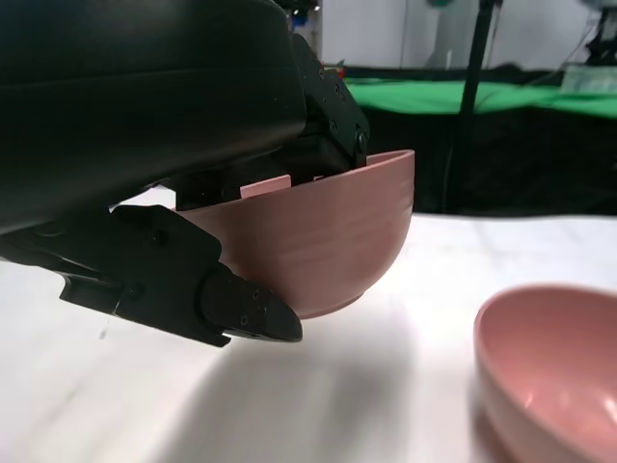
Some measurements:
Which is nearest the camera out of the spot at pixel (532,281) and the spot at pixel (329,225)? spot at pixel (329,225)
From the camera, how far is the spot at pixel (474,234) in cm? 41.5
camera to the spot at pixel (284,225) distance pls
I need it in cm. 12.2
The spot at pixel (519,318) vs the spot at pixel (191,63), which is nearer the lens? spot at pixel (191,63)
